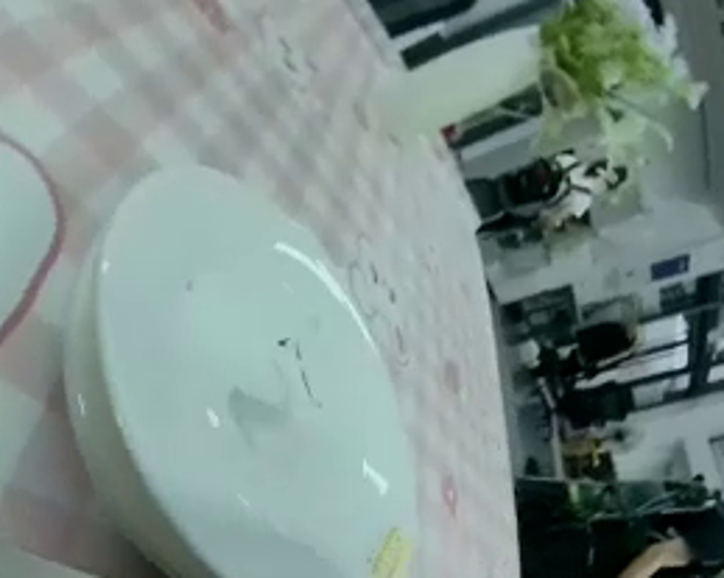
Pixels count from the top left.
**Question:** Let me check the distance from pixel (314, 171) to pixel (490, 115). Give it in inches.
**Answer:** The estimated distance from pixel (490, 115) to pixel (314, 171) is 158 inches.

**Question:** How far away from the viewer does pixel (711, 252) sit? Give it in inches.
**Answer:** The camera is separated from pixel (711, 252) by 164 inches.

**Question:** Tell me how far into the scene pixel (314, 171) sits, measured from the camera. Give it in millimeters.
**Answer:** Measured from the camera, pixel (314, 171) is 275 millimeters away.

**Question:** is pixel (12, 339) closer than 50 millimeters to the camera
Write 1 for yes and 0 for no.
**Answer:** 0

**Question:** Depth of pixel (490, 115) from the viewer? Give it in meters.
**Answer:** The z-distance from the camera to pixel (490, 115) is 3.80 meters.

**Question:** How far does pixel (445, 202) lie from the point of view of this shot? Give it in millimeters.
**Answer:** Pixel (445, 202) appears at a camera distance of 653 millimeters.

